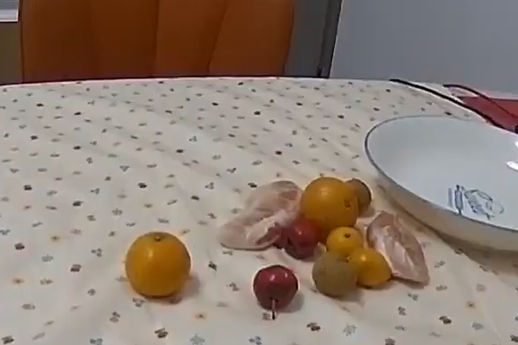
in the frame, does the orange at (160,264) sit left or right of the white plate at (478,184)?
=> left
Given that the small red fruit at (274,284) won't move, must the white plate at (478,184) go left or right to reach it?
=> left
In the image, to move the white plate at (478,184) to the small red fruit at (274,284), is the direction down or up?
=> down
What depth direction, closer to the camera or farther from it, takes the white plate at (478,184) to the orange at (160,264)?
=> closer
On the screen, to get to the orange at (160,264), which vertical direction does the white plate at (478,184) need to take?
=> down
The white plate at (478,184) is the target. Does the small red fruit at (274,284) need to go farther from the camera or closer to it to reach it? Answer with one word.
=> farther
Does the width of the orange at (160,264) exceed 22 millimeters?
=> Yep.
